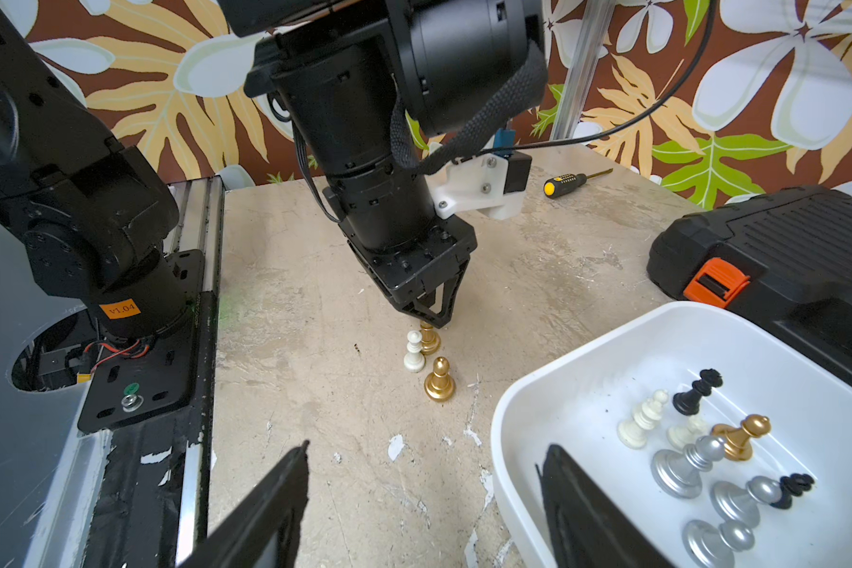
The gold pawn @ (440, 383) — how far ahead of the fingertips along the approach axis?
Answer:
About 13.9 centimeters.
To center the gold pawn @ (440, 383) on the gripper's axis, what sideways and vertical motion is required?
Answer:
Right: 1.2 centimeters / down: 10.1 centimeters.
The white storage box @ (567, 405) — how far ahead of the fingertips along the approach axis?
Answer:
About 13.0 centimeters.
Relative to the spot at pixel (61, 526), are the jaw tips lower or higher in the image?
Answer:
Higher.
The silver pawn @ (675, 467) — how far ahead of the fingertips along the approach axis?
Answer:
About 8.2 centimeters.
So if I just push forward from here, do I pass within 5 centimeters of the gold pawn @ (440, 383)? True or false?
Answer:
False.
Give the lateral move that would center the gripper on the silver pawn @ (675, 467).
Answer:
Right: 17.1 centimeters.
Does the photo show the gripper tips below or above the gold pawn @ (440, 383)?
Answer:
Below.
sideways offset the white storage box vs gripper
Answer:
Right: 11.5 centimeters.
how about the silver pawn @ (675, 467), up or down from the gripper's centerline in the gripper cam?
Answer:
Down.
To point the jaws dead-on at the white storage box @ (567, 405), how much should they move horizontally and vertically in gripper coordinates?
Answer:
Right: 11.5 centimeters / down: 11.4 centimeters.
